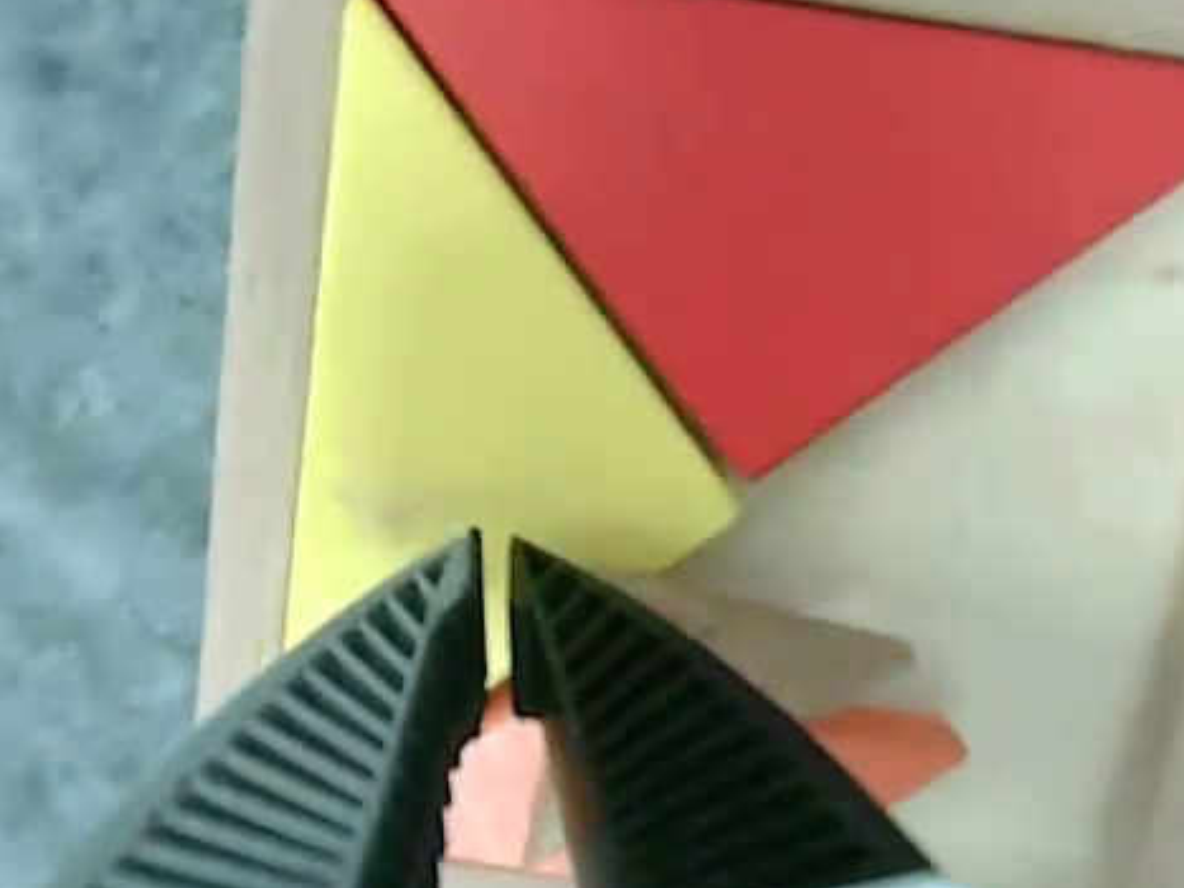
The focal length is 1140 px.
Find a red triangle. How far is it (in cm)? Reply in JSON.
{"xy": [799, 194], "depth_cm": 11.9}
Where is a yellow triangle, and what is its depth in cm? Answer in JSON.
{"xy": [480, 397], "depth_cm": 12.5}
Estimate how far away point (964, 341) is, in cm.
12.9
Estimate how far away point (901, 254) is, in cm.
12.0
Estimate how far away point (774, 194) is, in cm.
11.9
